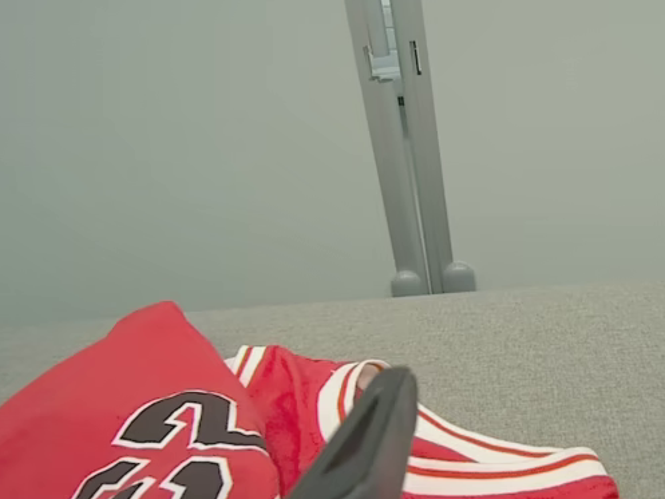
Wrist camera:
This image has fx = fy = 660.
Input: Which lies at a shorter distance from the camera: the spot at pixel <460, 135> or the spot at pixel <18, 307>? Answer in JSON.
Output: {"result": "spot at pixel <460, 135>"}
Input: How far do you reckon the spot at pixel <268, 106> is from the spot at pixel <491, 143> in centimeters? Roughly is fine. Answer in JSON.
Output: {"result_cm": 23}
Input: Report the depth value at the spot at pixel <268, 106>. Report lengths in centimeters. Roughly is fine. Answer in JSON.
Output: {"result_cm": 72}
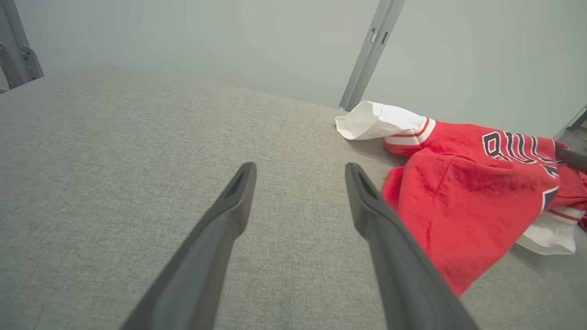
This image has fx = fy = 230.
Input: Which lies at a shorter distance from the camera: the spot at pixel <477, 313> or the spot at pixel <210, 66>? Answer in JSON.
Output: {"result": "spot at pixel <477, 313>"}
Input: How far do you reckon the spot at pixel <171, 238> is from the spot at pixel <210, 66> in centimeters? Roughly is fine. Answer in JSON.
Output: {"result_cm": 61}
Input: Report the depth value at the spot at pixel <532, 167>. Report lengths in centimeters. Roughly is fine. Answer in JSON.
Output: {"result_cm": 23}
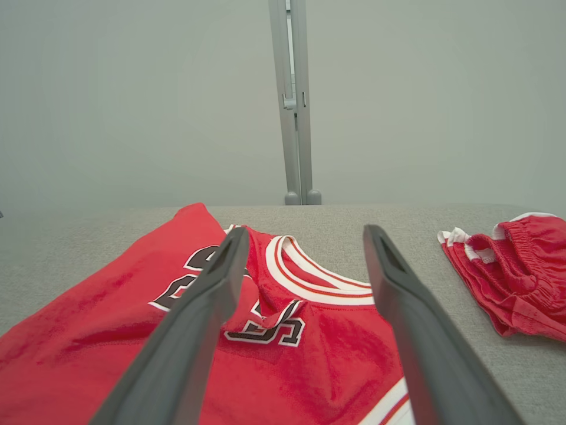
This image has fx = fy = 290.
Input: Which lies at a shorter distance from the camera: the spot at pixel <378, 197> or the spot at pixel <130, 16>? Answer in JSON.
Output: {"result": "spot at pixel <130, 16>"}
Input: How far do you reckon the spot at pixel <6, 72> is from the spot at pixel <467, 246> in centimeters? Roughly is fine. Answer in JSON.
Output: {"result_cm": 98}
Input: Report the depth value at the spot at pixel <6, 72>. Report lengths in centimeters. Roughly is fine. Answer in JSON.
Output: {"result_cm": 66}
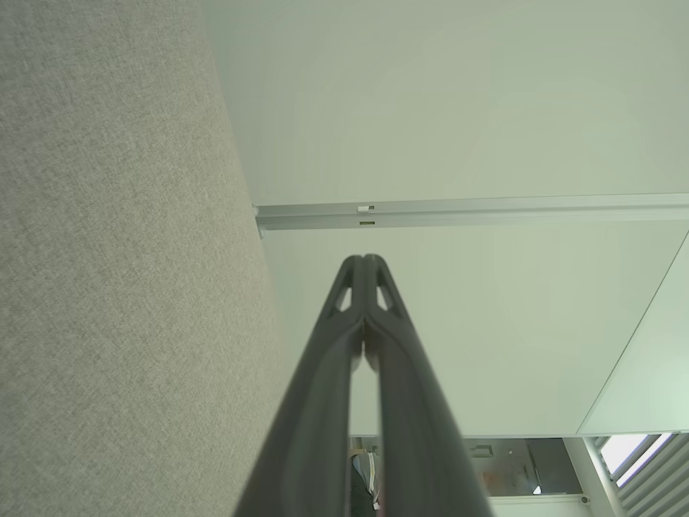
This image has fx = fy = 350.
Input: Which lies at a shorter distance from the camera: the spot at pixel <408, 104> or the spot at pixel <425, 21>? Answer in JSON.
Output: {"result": "spot at pixel <425, 21>"}
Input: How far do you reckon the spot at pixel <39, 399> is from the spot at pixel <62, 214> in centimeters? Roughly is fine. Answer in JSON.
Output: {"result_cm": 8}
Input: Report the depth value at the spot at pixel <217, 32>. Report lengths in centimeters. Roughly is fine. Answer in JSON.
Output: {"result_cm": 56}
